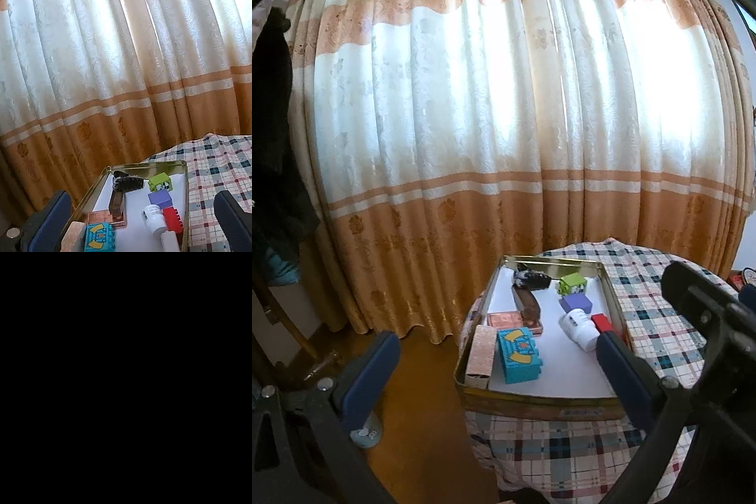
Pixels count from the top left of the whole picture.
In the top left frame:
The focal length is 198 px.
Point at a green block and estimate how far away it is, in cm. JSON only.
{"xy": [159, 181], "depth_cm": 39.6}
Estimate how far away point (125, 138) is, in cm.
78.9
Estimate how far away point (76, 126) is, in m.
0.807
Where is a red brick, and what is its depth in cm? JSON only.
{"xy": [174, 219], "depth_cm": 28.5}
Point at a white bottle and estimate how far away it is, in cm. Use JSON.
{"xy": [153, 218], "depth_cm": 29.7}
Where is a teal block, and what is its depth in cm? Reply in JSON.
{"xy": [100, 241], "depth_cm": 26.7}
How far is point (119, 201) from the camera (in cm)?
36.0
